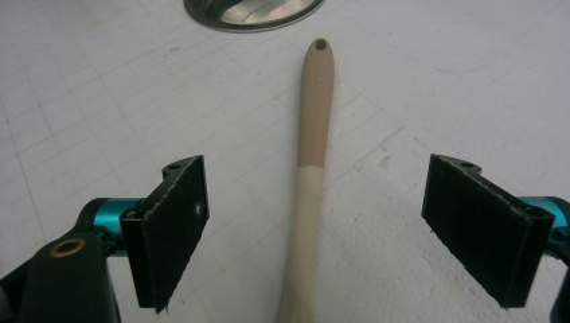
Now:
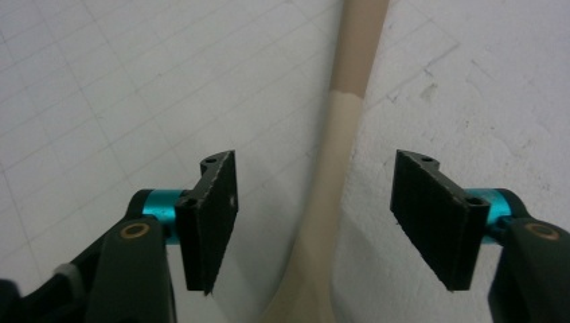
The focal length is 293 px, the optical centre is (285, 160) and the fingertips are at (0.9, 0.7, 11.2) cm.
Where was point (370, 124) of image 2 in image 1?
[342, 188]
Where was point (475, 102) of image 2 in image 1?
[419, 169]
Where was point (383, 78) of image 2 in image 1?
[350, 154]
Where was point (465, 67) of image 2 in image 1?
[410, 143]
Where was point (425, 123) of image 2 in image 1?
[384, 186]
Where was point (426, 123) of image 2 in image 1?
[385, 186]
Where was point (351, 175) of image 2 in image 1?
[329, 230]
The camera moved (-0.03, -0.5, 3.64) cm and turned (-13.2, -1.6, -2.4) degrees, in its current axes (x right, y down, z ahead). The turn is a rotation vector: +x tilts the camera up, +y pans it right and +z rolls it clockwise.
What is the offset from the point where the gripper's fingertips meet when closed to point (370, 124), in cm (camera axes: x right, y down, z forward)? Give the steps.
In image 1: (342, 188)
Lens distortion: small
Without the rotation = (342, 188) rotated by (13.2, 1.6, 2.4) degrees = (351, 123)
Parallax in x = 351 - 370 = -19 px
Pixels from centre = 351 - 285 = 66 px
Depth = (focal length * move right - pixels from centre * move ahead) / parallax = (293 * (-0.03) - 66 * 3.64) / (-19) = (-8.79 - 240.24) / (-19) = -249.03 / (-19) = 13.1 cm
Right of the camera = (x - centre x) * depth / focal length = (370 - 285) * 13.1 / 293 = 3.8 cm
Down from the camera = (y - centre y) * depth / focal length = (124 - 160) * 13.1 / 293 = -1.6 cm
From the fingertips = (right, down, depth) - fingertips = (3.8, -1.6, 13.1) - (0.9, 0.7, 11.2) = (2.9, -2.3, 1.9) cm
Between the fingers? no
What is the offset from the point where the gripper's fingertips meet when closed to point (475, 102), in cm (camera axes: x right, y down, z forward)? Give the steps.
In image 1: (419, 169)
Lens distortion: small
Without the rotation = (419, 169) rotated by (13.2, 1.6, 2.4) degrees = (432, 106)
Parallax in x = 432 - 475 = -43 px
Pixels from centre = 432 - 285 = 147 px
Depth = (focal length * move right - pixels from centre * move ahead) / parallax = (293 * (-0.03) - 147 * 3.64) / (-43) = (-8.79 - 535.08) / (-43) = -543.87 / (-43) = 12.6 cm
Right of the camera = (x - centre x) * depth / focal length = (475 - 285) * 12.6 / 293 = 8.2 cm
Down from the camera = (y - centre y) * depth / focal length = (102 - 160) * 12.6 / 293 = -2.5 cm
From the fingertips = (right, down, depth) - fingertips = (8.2, -2.5, 12.6) - (0.9, 0.7, 11.2) = (7.3, -3.2, 1.4) cm
Between the fingers? no
